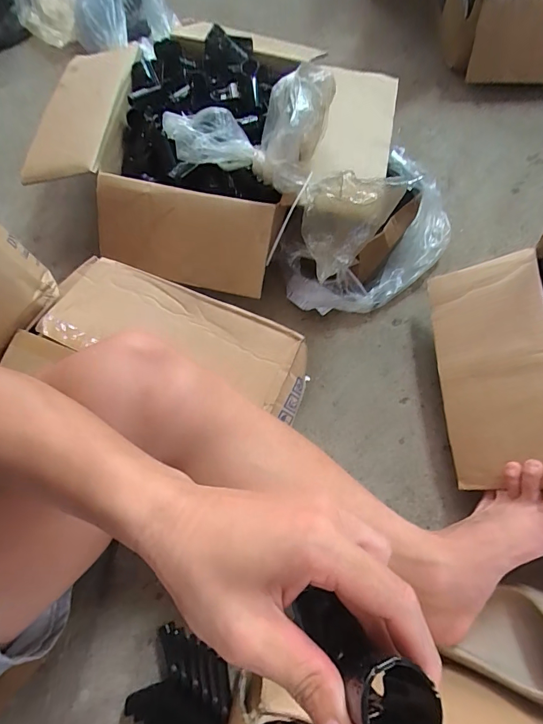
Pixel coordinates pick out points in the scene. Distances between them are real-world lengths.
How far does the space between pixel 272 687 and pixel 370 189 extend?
0.509 metres

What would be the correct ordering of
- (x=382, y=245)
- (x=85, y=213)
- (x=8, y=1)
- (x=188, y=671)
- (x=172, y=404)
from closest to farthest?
(x=172, y=404) < (x=188, y=671) < (x=382, y=245) < (x=85, y=213) < (x=8, y=1)

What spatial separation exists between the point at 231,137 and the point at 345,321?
316mm

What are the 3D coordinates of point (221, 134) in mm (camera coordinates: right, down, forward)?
(-71, -323, 550)

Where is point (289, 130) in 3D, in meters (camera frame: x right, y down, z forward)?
(0.022, -0.297, 0.498)

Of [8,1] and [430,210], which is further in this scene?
[8,1]

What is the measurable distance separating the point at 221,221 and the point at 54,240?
0.419 meters

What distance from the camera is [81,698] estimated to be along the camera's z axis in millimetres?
446

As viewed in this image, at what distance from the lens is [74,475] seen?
223 millimetres

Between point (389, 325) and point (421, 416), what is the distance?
0.146 meters

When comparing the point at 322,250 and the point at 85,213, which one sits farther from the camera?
the point at 85,213

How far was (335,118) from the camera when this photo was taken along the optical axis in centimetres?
49.7

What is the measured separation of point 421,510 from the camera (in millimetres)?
518

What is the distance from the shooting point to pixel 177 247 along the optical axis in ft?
1.834

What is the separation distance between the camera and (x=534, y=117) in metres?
0.771

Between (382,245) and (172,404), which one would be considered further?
(382,245)

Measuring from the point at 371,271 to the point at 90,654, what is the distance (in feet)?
2.082

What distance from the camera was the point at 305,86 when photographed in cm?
49.3

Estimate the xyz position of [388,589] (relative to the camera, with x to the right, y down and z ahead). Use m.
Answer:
(0.049, 0.095, 0.164)

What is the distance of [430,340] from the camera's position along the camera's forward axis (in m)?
0.594

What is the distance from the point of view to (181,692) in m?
0.424

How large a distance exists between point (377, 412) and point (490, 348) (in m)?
0.169

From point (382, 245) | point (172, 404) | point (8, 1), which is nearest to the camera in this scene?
point (172, 404)
